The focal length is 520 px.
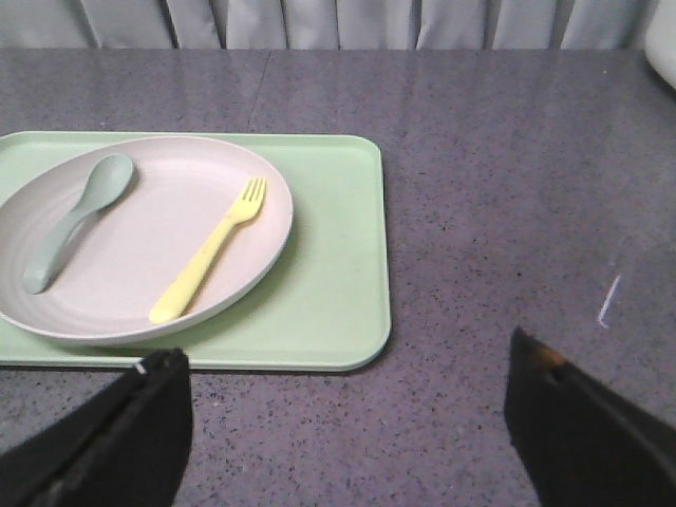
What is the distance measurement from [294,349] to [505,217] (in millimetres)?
214

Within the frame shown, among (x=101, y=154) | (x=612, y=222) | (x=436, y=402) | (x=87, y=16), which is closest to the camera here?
(x=436, y=402)

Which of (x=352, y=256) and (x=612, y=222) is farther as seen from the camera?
(x=612, y=222)

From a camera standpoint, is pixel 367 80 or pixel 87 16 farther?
pixel 87 16

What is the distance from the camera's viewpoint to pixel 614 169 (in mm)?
482

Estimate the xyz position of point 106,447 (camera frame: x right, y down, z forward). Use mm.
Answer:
(-35, 31, 80)

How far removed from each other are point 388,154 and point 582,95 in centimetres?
25.2

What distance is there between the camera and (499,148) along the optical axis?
1.679ft

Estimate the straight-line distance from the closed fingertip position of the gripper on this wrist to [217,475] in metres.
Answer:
0.200

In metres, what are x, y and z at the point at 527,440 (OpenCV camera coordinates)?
(0.039, 0.040, 0.105)

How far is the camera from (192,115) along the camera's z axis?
0.568m

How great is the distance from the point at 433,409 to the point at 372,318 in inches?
2.87

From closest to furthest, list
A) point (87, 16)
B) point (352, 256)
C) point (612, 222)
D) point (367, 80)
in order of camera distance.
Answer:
1. point (352, 256)
2. point (612, 222)
3. point (367, 80)
4. point (87, 16)

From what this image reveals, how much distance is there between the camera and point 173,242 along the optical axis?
0.413m

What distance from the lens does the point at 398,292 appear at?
374 mm

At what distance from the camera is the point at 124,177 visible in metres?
0.455

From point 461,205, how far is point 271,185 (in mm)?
162

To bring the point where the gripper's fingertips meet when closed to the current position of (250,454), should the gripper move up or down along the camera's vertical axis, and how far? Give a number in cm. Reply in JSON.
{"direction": "down", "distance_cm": 8.6}

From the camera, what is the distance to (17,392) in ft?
1.046

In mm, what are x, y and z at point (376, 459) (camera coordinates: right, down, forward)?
(23, 119, 285)

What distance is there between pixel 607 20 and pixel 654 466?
2.394 ft

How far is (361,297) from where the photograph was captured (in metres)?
0.368

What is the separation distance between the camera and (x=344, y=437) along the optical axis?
0.294 metres

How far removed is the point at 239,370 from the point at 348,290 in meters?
0.094

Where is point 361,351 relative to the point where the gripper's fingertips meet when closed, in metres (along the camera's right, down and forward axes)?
(0.014, 0.038, 0.215)

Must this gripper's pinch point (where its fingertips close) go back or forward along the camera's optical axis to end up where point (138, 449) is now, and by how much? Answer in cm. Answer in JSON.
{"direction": "back", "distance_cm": 2.5}

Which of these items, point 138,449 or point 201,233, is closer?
point 138,449
